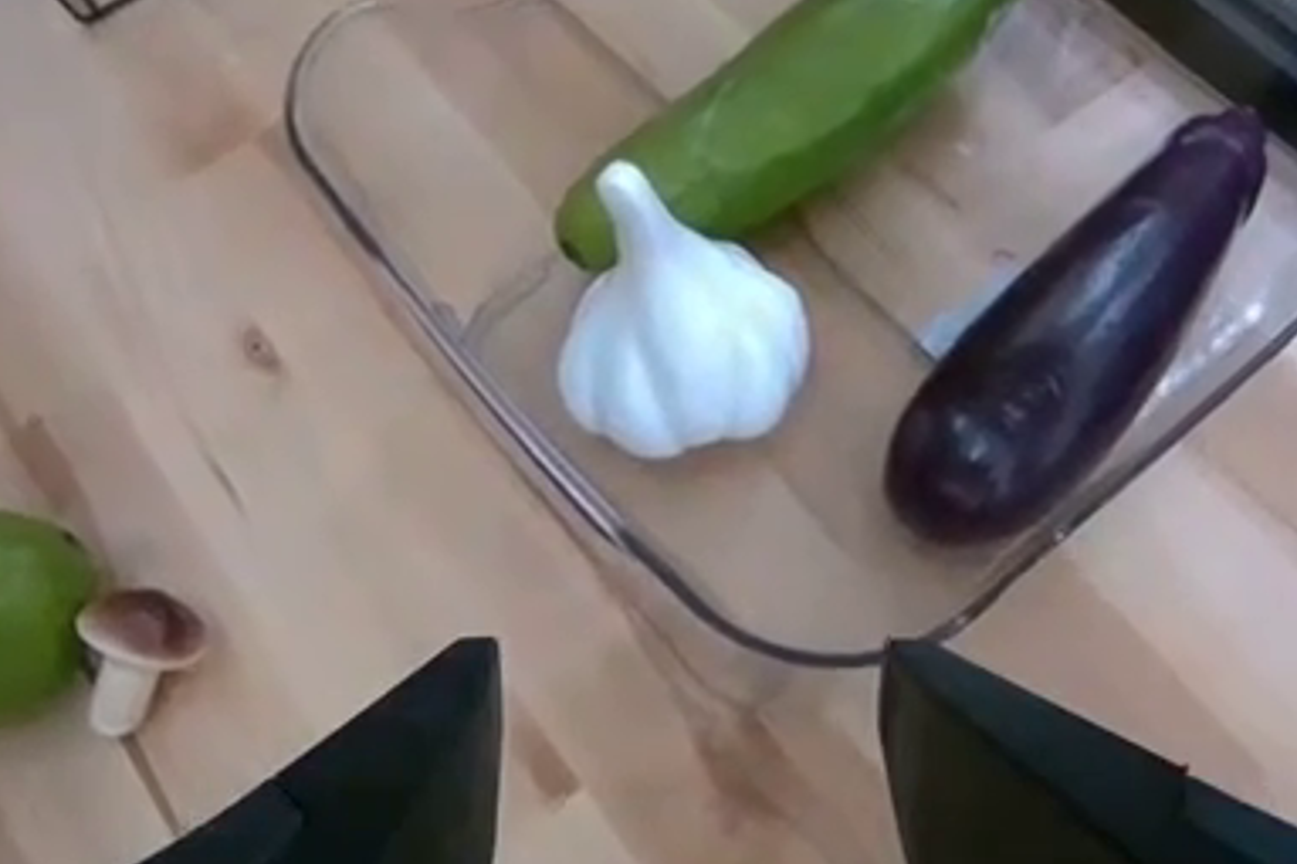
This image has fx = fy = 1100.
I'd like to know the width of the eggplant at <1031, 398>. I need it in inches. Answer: About 1.7 in
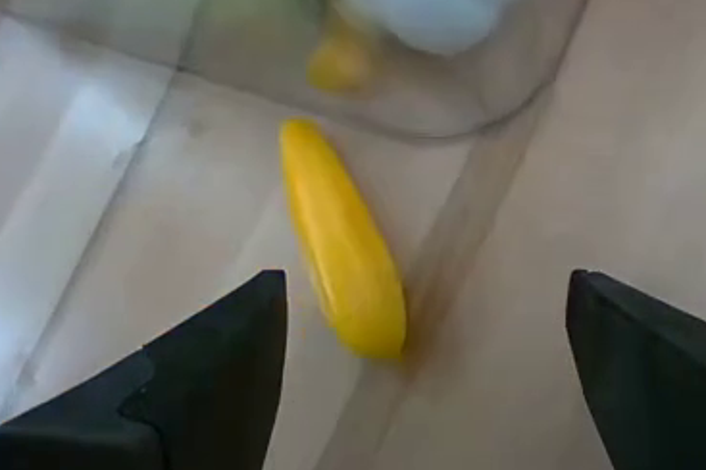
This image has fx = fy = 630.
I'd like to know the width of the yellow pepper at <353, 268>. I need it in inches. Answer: About 0.7 in
